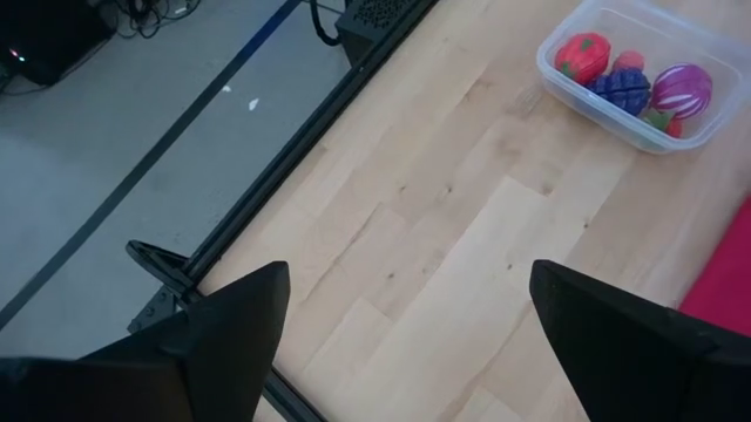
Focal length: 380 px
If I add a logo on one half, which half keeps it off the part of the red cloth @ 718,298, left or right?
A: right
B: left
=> B: left
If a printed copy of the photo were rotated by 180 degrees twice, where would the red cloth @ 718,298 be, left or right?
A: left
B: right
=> B: right
